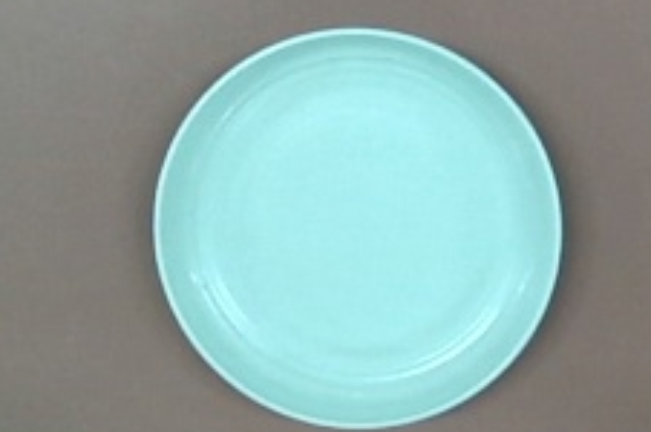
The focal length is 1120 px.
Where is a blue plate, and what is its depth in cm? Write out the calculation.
Position in the image: (358, 197)
Endpoints: (154, 228), (560, 228)
Size in the image = 560 - 154 = 406 px
Physical size ≈ 19.7 cm
Depth = focal length × physical size / size in the image = 1120 × 19.7 / 406 = 54.3 cm
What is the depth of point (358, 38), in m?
0.528
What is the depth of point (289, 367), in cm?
56.8
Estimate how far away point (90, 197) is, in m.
0.568
